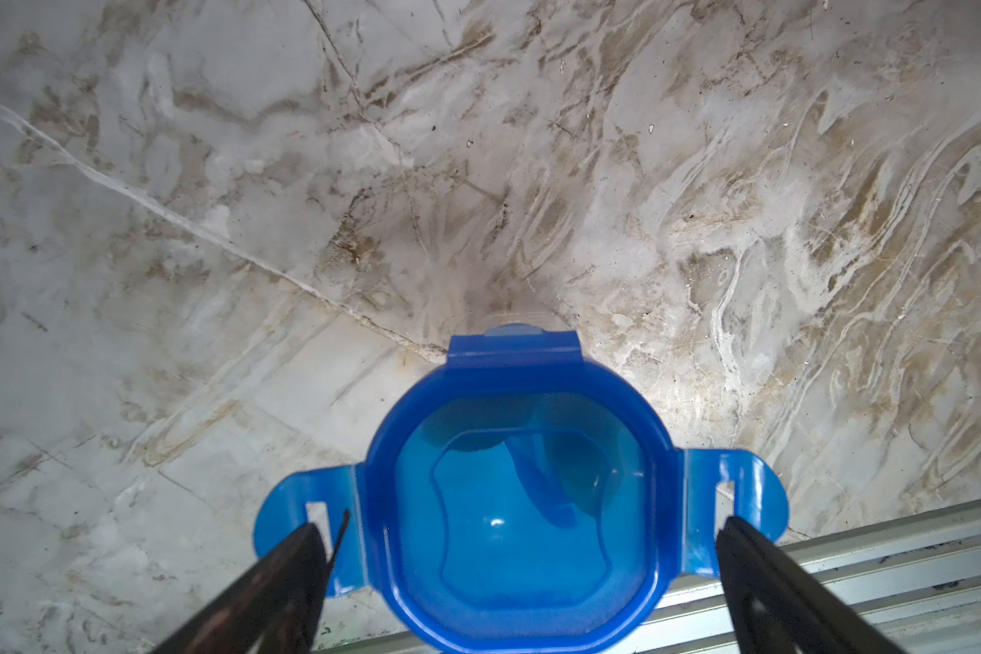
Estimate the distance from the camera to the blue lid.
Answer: About 4.0 inches
